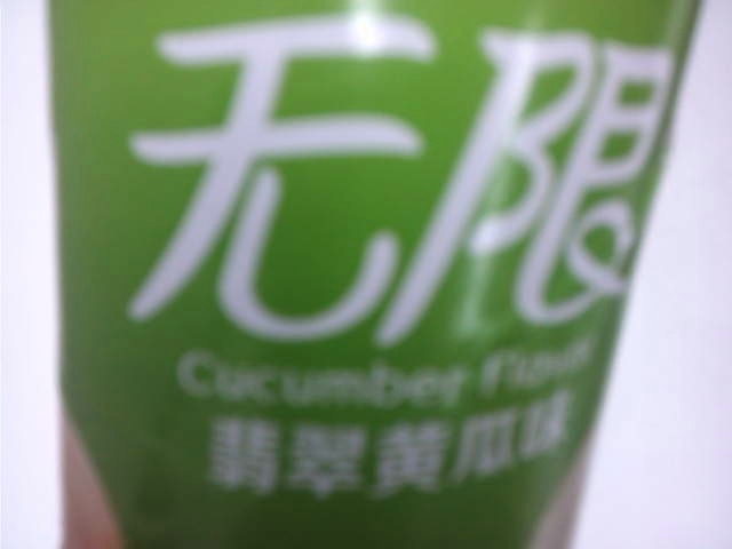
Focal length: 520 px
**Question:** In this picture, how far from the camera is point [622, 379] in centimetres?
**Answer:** 22.9 centimetres

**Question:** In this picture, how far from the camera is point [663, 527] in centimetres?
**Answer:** 22.3 centimetres

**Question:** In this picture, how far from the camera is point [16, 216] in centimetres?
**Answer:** 26.1 centimetres

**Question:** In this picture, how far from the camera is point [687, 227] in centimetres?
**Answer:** 23.3 centimetres

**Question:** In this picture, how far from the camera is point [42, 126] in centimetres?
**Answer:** 26.4 centimetres

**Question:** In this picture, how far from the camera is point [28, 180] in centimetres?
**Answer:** 26.3 centimetres

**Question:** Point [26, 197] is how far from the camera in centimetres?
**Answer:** 26.2 centimetres

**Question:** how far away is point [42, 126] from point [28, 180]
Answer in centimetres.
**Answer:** 2.8 centimetres

